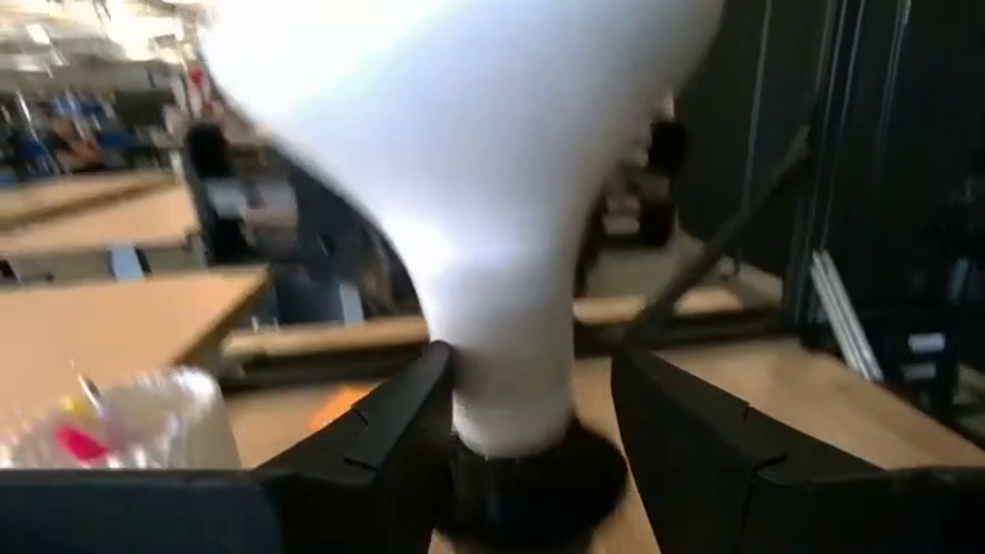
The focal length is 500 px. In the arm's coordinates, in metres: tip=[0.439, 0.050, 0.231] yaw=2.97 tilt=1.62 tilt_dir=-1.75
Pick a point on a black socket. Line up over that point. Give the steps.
Black socket: at (531, 476)
Where the gripper would land: (542, 369)
Offset right in the picture ~ -0.003 m
Offset up in the picture ~ 0.002 m
Picture right, in the arm's axes = (cos(yaw), sin(yaw)) = (cos(2.97), sin(2.97)) = (-0.985, 0.171)
Picture up, in the arm's axes = (-sin(yaw), cos(yaw)) = (-0.171, -0.985)
Move = offset right * picture right + offset up * picture up = -0.003 * (-0.985, 0.171) + 0.002 * (-0.171, -0.985) = (0.003, -0.002) m
Target = tip + move = (0.439, 0.050) + (0.003, -0.002) = (0.442, 0.048) m
Distance to move = sqrt(0.003**2 + (-0.002)**2) = 0.004 m
Lined up before moving (within 0.02 m)? 0.004 < 0.02, so yes
